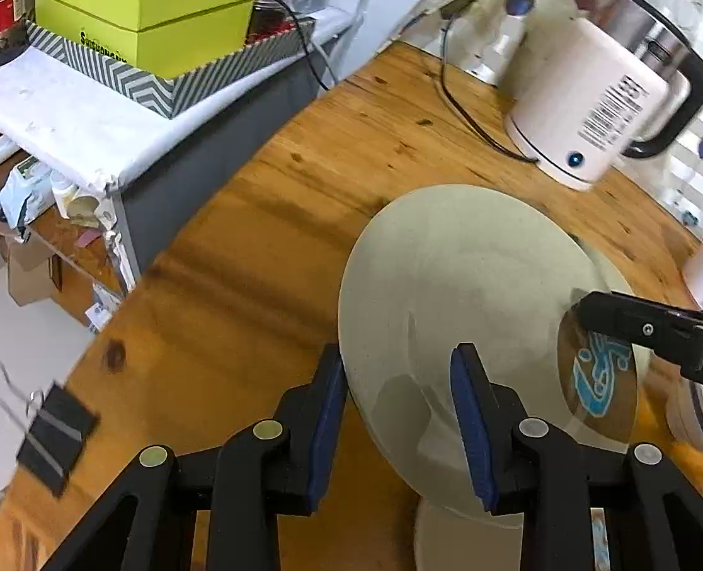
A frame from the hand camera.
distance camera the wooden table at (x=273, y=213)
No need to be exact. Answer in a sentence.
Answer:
As far as I can tell, the wooden table at (x=273, y=213) is 25 centimeters from the camera.
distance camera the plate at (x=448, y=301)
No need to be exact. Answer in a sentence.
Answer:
As far as I can tell, the plate at (x=448, y=301) is 15 centimeters from the camera.
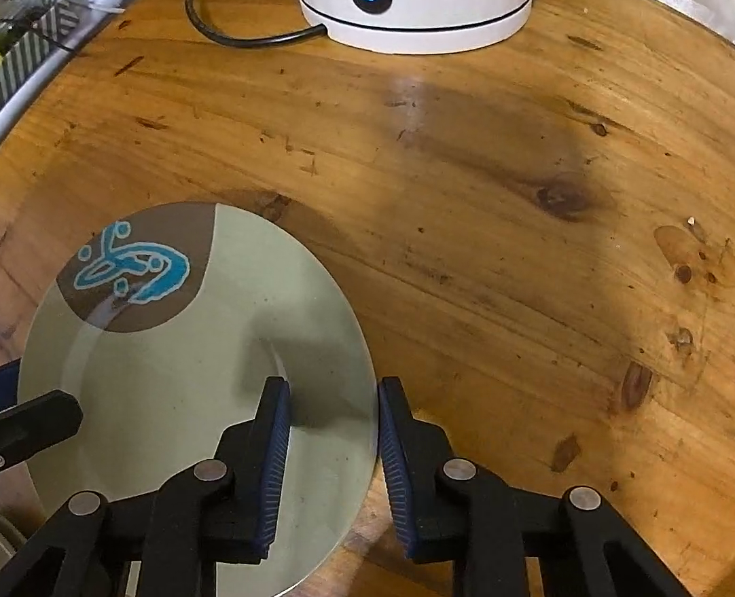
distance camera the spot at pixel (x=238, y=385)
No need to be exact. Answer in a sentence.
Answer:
As far as I can tell, the spot at pixel (x=238, y=385) is 13 centimeters from the camera.
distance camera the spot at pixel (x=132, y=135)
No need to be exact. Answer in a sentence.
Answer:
As far as I can tell, the spot at pixel (x=132, y=135) is 20 centimeters from the camera.
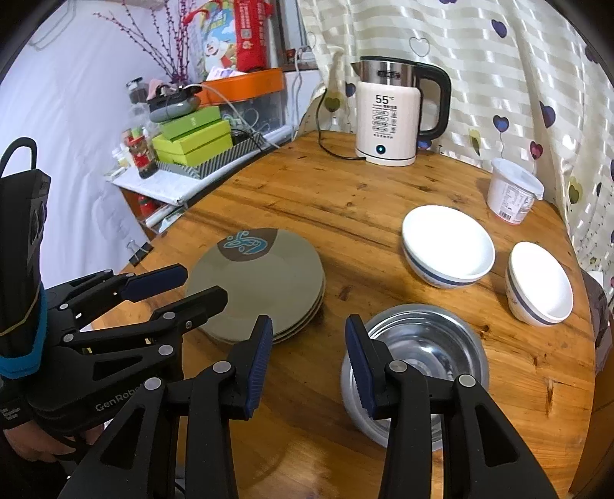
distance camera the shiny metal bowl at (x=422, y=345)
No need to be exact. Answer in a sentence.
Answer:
As far as I can tell, the shiny metal bowl at (x=422, y=345) is 20 centimeters from the camera.
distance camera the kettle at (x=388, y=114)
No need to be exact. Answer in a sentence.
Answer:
As far as I can tell, the kettle at (x=388, y=114) is 38 centimeters from the camera.
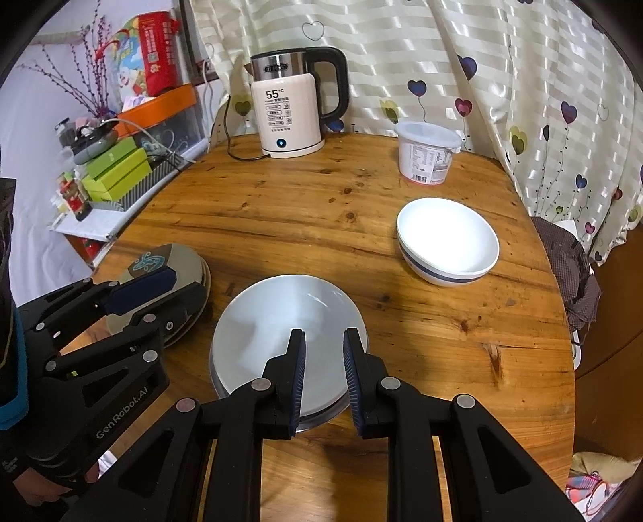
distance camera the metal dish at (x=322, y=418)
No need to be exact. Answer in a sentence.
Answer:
As far as I can tell, the metal dish at (x=322, y=418) is 15 centimeters from the camera.
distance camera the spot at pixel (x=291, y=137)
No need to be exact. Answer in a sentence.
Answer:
As far as I can tell, the spot at pixel (x=291, y=137) is 45 centimeters from the camera.
